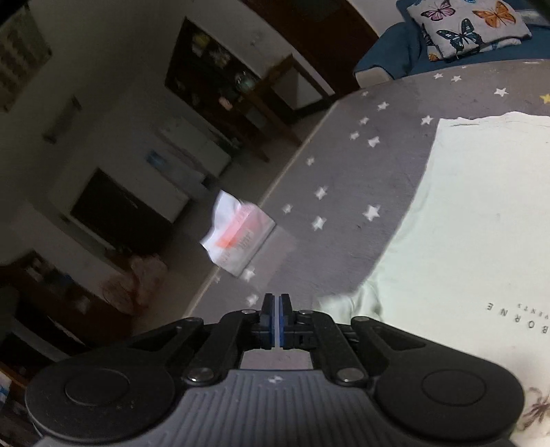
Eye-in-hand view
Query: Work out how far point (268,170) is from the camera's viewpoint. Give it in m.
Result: 2.87 metres
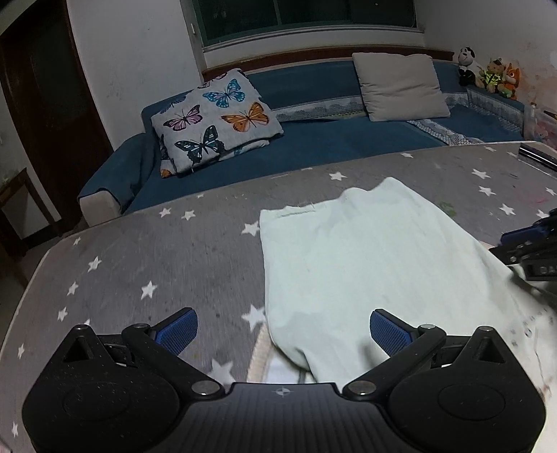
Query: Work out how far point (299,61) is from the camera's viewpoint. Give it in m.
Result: 1.70 metres
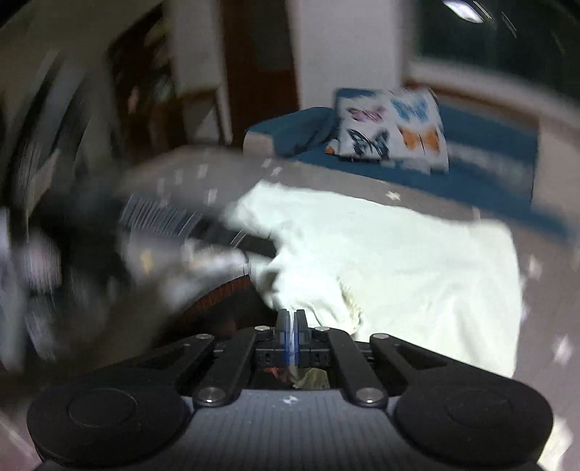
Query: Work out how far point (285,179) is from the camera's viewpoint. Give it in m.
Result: 0.45 metres
